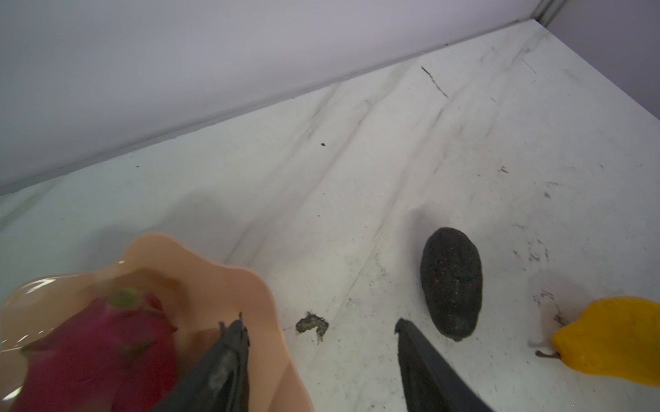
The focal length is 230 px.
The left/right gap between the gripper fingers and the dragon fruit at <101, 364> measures 0.139 m left.
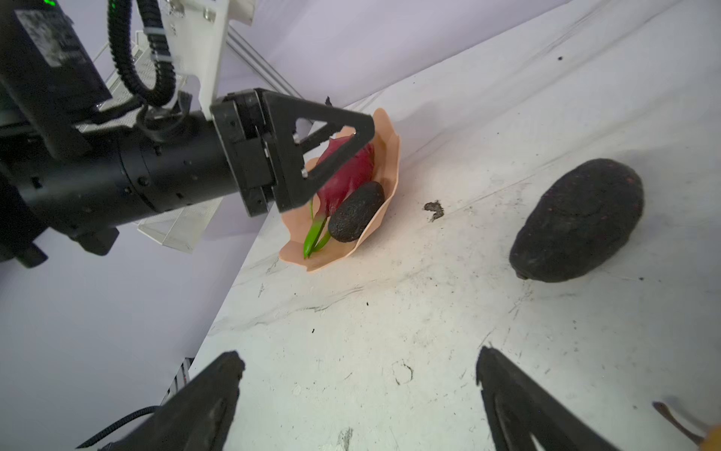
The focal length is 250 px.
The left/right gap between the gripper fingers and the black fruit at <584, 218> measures 0.146 m right.
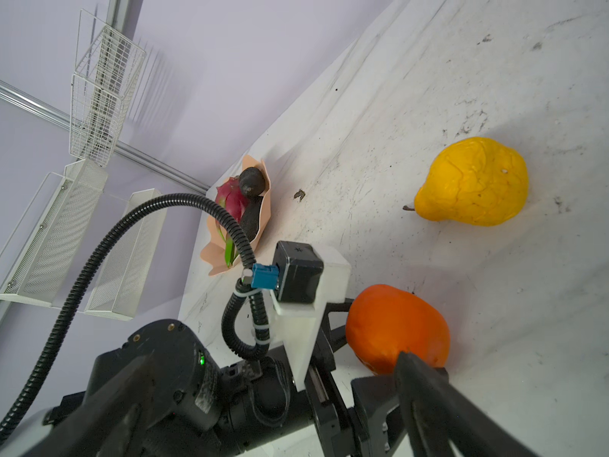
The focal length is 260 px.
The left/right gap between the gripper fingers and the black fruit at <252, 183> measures 0.040 m left.
